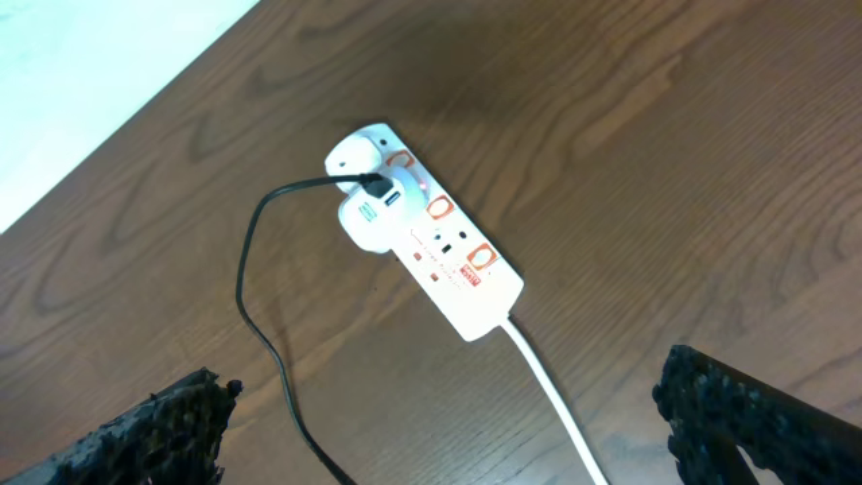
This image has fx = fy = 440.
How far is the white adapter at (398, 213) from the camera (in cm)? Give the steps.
Physical size ≈ 20.7 cm
Opposite edges: (337, 144), (496, 325)
Size in pixels = √((496 - 337)² + (325 - 144)²) = 241 px
Depth = focal length · physical size / size in pixels = 440 · 20.7 / 241 = 37.8 cm
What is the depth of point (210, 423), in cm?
9.0
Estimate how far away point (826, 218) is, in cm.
32.4
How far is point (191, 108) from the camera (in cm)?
46.6
